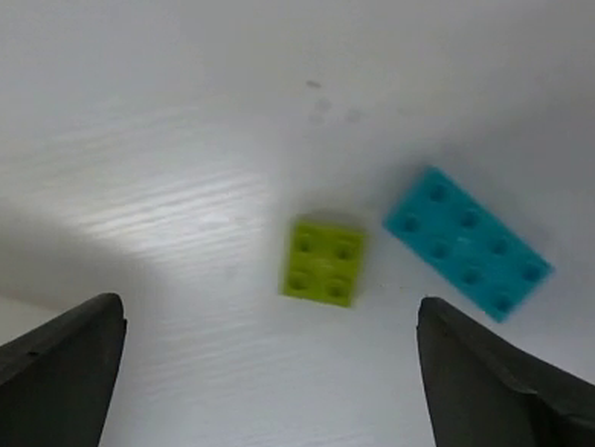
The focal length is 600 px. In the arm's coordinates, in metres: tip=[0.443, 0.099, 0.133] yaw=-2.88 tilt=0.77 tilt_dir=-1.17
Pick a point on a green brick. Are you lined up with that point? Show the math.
Green brick: pixel (324, 261)
Where the gripper would land if lowered vertically: (312, 254)
Offset right in the image ≈ 0.005 m
Offset up in the image ≈ -0.003 m
Image right, in the arm's axes = (cos(yaw), sin(yaw)) = (cos(-2.88), sin(-2.88)) = (-0.966, -0.259)
Image up, in the arm's axes = (-sin(yaw), cos(yaw)) = (0.259, -0.966)
Move = offset right · image right + offset up · image up = 0.005 · (-0.966, -0.259) + (-0.003) · (0.259, -0.966) = (-0.006, 0.002) m
New position = tip + move = (0.443, 0.099) + (-0.006, 0.002) = (0.437, 0.101) m
Length of the move = √((-0.006)² + 0.002²) = 0.006 m
Lined up (within 0.02 m)? 0.006 < 0.02, so yes
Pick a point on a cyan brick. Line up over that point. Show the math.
Cyan brick: pixel (469, 243)
Where the gripper would land if lowered vertically: (312, 254)
Offset right in the image ≈ 0.062 m
Offset up in the image ≈ 0.005 m
Image right, in the arm's axes = (cos(yaw), sin(yaw)) = (cos(-2.88), sin(-2.88)) = (-0.966, -0.259)
Image up, in the arm's axes = (-sin(yaw), cos(yaw)) = (0.259, -0.966)
Move = offset right · image right + offset up · image up = 0.062 · (-0.966, -0.259) + 0.005 · (0.259, -0.966) = (-0.059, -0.021) m
New position = tip + move = (0.443, 0.099) + (-0.059, -0.021) = (0.384, 0.078) m
Length of the move = √((-0.059)² + (-0.021)²) = 0.063 m
Lined up already (within 0.02 m)? 0.063 ≥ 0.02, so no
